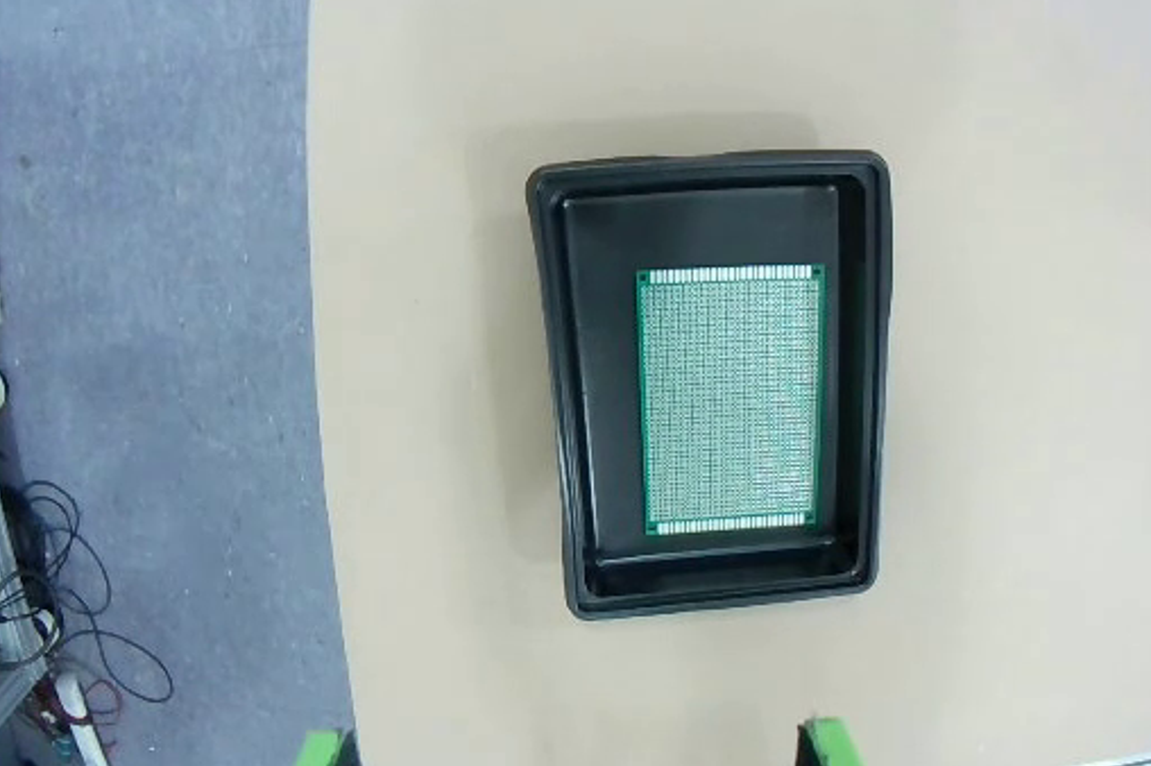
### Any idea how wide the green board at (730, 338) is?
roughly 0.080m

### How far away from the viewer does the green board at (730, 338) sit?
0.338m from the camera.

